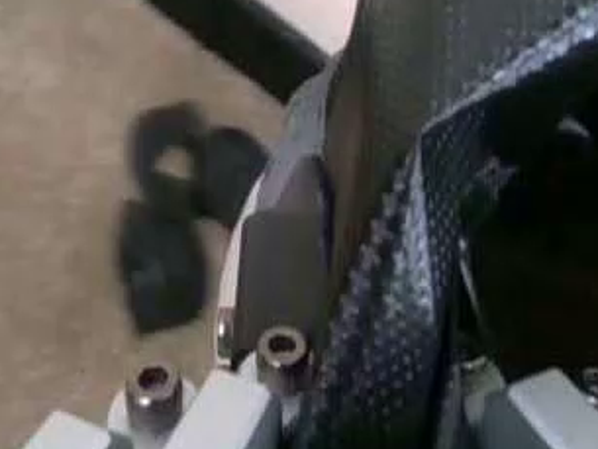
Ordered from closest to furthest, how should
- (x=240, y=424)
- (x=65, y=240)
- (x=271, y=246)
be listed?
1. (x=240, y=424)
2. (x=271, y=246)
3. (x=65, y=240)

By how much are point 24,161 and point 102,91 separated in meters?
0.062

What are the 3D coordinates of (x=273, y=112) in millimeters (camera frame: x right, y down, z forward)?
(-19, -62, 463)

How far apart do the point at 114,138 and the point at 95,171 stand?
0.022 metres

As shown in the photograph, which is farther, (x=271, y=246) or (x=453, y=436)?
(x=271, y=246)

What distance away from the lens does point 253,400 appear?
3.31 inches

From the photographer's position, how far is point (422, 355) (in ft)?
0.271

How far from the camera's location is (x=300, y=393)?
0.095 m

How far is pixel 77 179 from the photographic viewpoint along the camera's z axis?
0.364 meters

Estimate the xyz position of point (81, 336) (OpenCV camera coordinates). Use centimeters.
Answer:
(-11.9, 4.6, 34.4)

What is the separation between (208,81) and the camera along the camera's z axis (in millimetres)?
437

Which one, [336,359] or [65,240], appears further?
[65,240]

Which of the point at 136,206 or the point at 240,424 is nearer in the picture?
the point at 240,424

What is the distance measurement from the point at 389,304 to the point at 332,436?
0.016 m

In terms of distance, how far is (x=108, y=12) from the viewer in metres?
0.403

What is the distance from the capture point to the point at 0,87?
351 millimetres

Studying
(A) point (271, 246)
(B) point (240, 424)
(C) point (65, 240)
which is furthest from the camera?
(C) point (65, 240)

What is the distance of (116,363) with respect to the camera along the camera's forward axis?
1.153 ft

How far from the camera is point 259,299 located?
10.7 centimetres

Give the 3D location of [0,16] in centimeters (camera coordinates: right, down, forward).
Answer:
(-17.5, -9.1, 36.1)

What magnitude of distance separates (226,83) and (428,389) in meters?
0.378

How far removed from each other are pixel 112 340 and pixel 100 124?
0.328ft
